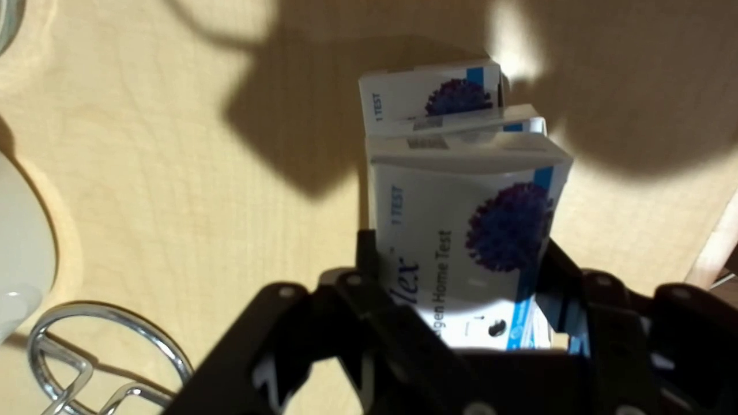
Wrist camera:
farther target (the uppermost box near x=461, y=213, the bottom box near x=398, y=101): The bottom box
nearer of pixel x=73, y=153 and pixel x=497, y=293: Pixel x=497, y=293
sensor-to-pixel x=345, y=379 distance: 32 cm
distance from camera to pixel x=397, y=299: 15 cm
